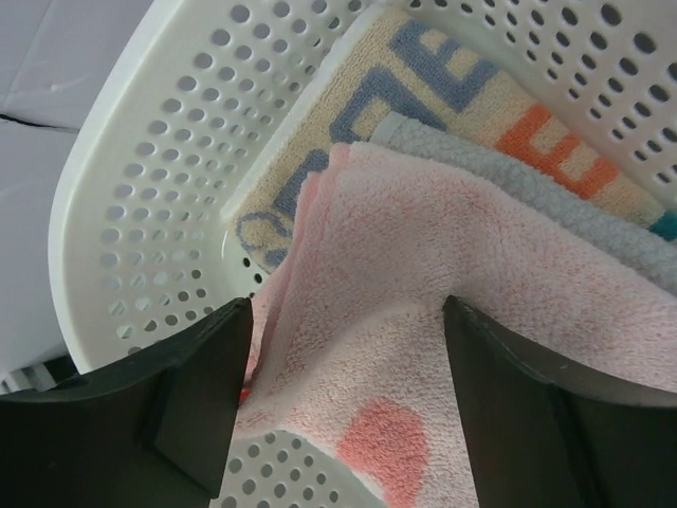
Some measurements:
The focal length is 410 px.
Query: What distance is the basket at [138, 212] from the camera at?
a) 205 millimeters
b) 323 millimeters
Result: a
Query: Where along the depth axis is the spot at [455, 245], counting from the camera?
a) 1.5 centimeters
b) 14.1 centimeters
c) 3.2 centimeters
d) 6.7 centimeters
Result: b
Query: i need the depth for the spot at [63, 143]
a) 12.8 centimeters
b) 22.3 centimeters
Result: b
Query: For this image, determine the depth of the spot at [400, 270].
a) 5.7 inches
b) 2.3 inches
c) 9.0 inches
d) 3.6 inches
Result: a
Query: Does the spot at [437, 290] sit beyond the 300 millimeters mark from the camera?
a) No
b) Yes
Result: a
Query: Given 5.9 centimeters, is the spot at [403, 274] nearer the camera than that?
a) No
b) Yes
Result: a
